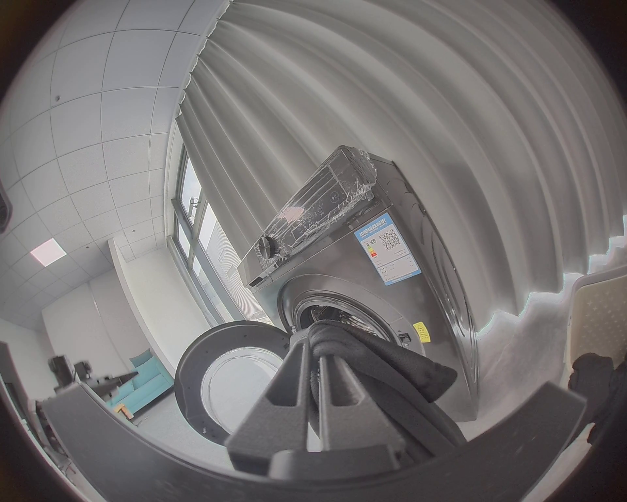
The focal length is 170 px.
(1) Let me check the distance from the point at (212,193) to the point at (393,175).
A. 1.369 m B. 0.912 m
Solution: A
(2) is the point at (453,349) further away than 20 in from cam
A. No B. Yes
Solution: A
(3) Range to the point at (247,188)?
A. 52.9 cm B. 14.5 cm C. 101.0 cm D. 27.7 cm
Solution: C
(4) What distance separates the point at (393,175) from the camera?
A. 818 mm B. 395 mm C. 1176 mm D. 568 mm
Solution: B
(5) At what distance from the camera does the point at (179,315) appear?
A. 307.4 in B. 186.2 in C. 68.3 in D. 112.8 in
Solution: D
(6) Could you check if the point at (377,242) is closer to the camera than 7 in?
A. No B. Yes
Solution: A
